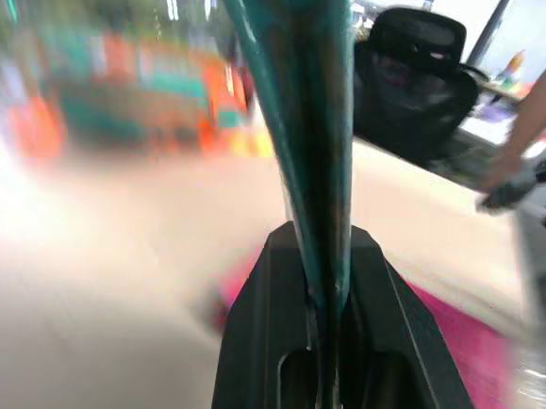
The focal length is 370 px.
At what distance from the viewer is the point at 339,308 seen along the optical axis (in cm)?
6.4

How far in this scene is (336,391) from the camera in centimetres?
6.7

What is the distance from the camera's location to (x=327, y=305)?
0.210 ft

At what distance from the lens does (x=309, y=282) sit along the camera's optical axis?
0.06m

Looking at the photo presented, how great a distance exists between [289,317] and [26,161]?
348 mm

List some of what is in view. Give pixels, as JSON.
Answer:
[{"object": "dark office chair", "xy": [417, 84]}]

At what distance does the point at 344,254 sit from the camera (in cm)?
6.3

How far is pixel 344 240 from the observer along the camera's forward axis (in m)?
0.06

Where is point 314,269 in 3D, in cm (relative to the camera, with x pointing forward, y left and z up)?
(6.2, -0.7, -1.1)

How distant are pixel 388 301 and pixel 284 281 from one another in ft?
0.06

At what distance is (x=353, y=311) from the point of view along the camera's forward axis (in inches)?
2.45

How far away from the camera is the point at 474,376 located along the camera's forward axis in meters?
0.27

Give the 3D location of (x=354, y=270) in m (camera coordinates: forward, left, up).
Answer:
(0.068, -0.015, -0.012)
